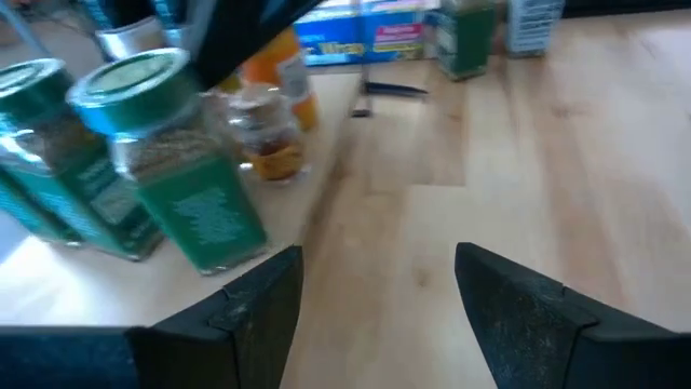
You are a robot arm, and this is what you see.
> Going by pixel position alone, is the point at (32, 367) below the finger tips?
Yep.
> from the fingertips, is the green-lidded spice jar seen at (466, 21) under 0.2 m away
Nope.
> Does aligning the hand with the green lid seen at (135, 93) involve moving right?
Nope.
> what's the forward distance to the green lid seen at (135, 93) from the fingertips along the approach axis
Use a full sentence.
Only counting the approach direction, the green lid seen at (135, 93) is forward of the fingertip plane by 30 mm.
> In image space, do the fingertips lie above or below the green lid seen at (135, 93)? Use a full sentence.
The fingertips appear below the green lid seen at (135, 93) in the image.
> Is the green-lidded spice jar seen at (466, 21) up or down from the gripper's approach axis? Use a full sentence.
In the gripper's frame, the vertical direction toward the green-lidded spice jar seen at (466, 21) is up.
